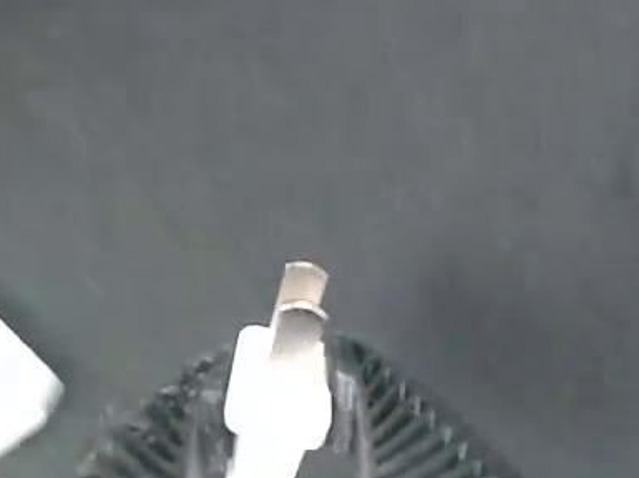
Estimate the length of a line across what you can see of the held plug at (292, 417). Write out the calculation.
Real size ≈ 1.6 cm
Edge pixels: (224, 416), (330, 418)
Size in the image = √((330 - 224)² + (418 - 416)²) = 106 px
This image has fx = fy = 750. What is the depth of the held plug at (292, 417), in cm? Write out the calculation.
Distance = focal length × real size / size in the image = 750 × 1.6 / 106 = 11.3 cm
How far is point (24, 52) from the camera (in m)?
0.17
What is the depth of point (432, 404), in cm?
11.0
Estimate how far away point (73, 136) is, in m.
0.18
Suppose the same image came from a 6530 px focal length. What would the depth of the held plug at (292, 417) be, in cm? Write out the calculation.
Distance = focal length × real size / size in the image = 6530 × 1.6 / 106 = 98.6 cm
